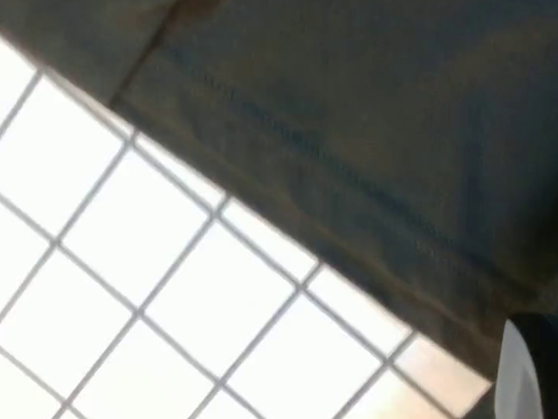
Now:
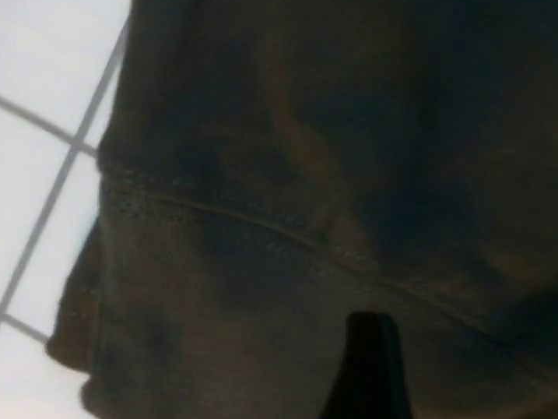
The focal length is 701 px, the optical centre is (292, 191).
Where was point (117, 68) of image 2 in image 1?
out of view
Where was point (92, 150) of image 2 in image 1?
out of view
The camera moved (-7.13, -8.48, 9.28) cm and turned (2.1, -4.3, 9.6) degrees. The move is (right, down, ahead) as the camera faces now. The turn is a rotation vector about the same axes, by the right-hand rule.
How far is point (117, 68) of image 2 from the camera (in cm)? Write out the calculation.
Same point in image 1: out of view, so can't triangulate
Depth ≈ 14.7 cm
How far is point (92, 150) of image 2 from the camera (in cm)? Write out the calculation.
Same point in image 1: out of view, so can't triangulate
Depth ≈ 15.0 cm
